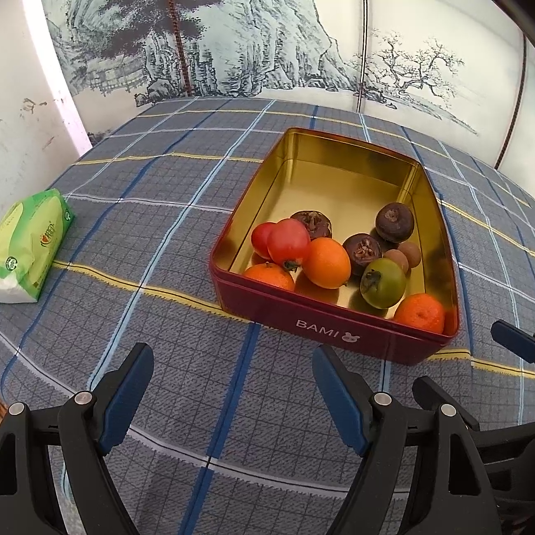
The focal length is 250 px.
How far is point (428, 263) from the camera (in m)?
0.182
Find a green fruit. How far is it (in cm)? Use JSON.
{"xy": [382, 284], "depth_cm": 15.6}
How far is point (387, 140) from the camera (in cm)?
35.0
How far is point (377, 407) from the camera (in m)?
0.064
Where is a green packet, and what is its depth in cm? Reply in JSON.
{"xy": [21, 250], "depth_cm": 19.4}
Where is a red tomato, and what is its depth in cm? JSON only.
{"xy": [289, 240], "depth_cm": 16.3}
